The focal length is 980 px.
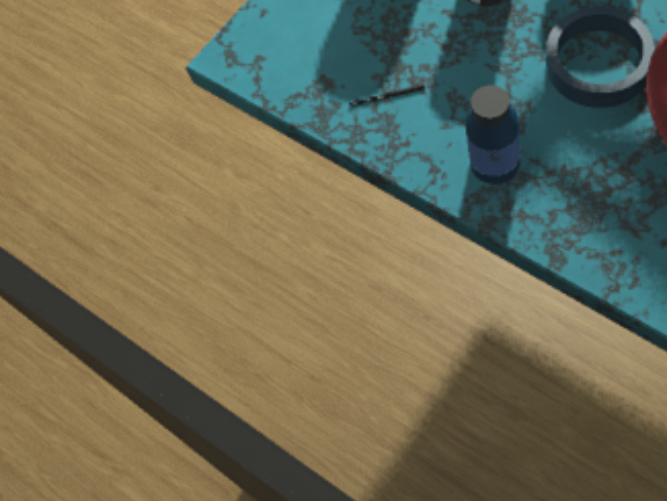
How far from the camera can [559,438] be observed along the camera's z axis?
157.5 cm

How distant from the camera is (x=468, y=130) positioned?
0.767m

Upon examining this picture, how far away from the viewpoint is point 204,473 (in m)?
1.666

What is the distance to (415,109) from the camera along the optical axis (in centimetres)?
86.6

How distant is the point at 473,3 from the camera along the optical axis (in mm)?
898
